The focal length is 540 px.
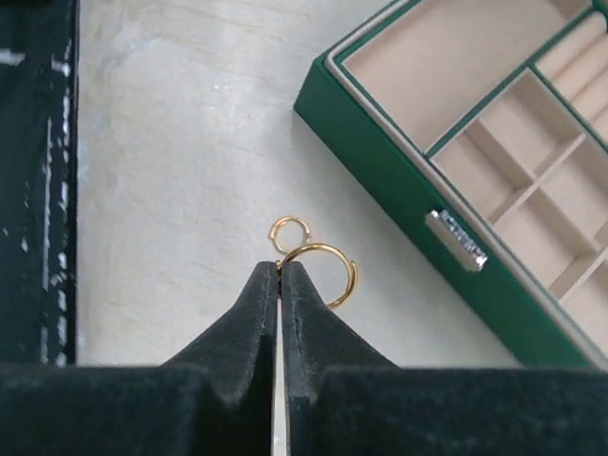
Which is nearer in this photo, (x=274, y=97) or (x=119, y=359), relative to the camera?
(x=119, y=359)

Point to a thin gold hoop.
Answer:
(329,272)

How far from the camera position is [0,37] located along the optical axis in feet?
0.950

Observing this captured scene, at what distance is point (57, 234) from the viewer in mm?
277

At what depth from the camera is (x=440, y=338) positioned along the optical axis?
1.018 ft

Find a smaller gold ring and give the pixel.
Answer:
[287, 236]

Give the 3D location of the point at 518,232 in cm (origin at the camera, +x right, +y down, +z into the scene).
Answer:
(11.2, 0.2, 28.4)

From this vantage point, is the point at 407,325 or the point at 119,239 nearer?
the point at 119,239

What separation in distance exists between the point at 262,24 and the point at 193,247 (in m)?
0.146

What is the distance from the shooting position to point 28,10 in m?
0.296

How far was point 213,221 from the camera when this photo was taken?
0.298 metres

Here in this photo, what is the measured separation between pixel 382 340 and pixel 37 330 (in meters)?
0.183

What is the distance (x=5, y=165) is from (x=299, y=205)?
0.526 feet

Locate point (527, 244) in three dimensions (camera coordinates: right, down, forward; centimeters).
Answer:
(11.6, 0.9, 28.4)

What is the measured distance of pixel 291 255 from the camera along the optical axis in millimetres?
291

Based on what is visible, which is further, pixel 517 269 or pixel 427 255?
pixel 427 255

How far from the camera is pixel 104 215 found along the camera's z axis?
287 millimetres

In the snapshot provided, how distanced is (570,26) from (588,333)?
170mm

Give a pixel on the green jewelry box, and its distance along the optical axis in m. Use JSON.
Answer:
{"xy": [380, 174], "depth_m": 0.292}

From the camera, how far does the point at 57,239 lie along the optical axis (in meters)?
0.277
